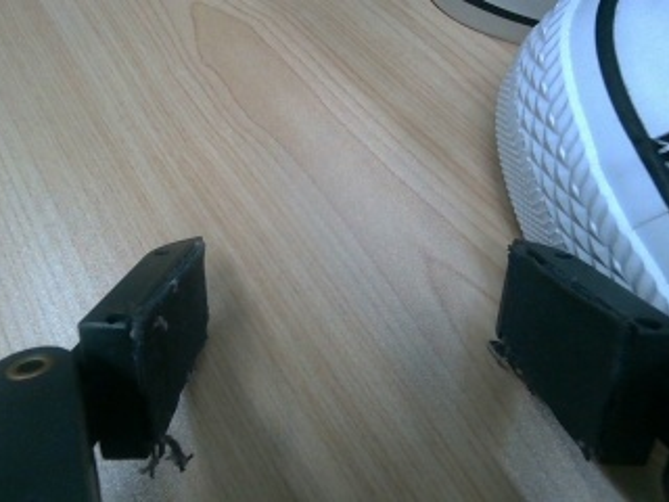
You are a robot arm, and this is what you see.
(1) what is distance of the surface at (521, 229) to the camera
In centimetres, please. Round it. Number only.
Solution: 12
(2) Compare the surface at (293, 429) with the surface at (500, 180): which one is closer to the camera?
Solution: surface at (293, 429)
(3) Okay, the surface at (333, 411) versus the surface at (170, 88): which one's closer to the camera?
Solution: surface at (333, 411)
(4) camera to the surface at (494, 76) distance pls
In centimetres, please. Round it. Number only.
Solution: 15
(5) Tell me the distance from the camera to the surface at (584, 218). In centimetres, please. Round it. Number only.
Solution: 9
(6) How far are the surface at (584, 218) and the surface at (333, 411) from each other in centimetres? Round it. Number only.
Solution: 6
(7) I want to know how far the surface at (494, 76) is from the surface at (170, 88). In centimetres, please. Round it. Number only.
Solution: 10
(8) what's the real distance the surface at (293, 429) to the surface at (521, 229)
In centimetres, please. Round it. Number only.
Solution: 8
